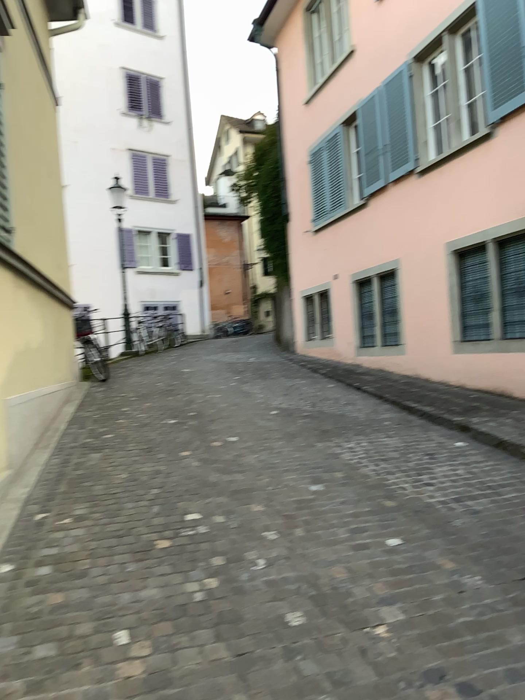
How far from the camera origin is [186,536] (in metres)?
3.34

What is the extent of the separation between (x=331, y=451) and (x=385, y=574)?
2101 mm

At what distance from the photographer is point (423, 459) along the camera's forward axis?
4664 millimetres

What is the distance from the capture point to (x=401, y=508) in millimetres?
3670

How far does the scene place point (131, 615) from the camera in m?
2.55

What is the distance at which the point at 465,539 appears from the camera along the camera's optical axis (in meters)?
3.24

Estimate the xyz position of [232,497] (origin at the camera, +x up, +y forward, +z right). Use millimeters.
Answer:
(-1000, 3914, -208)

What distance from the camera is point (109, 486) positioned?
413 cm

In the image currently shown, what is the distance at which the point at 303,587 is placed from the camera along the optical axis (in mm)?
2756

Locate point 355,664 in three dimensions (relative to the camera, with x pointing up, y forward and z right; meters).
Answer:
(-1.20, 2.21, 0.35)

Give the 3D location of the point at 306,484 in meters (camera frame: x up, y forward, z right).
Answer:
(-0.96, 4.15, 0.30)

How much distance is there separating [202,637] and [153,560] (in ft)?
2.41

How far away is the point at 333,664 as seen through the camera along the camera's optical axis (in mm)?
2215

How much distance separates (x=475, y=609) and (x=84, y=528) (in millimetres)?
2172

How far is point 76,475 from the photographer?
433 cm
